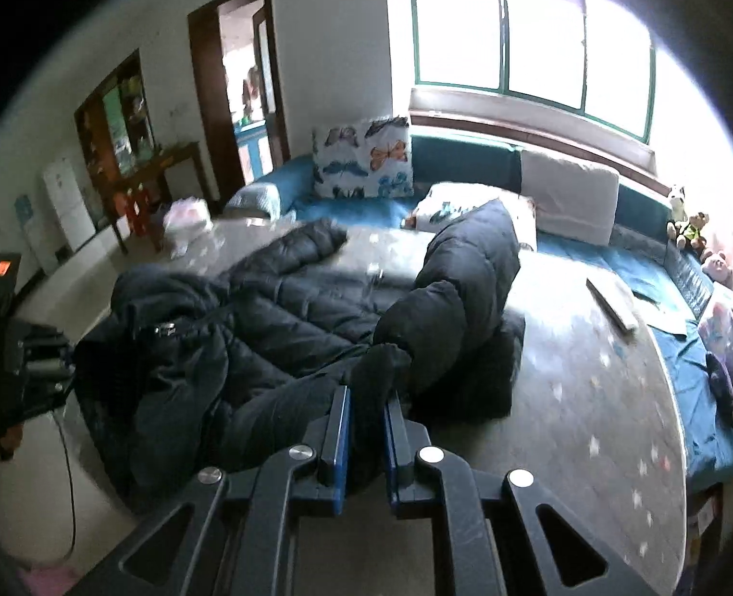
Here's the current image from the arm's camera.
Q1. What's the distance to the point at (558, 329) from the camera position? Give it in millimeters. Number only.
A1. 391

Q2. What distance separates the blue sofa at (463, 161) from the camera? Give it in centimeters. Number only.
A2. 159

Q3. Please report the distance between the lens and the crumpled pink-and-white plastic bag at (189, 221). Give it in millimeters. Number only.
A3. 655

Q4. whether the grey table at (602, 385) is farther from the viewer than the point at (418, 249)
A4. No.

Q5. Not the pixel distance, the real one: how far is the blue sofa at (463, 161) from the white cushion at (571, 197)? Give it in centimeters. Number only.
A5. 69

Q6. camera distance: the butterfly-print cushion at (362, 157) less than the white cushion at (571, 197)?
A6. No.

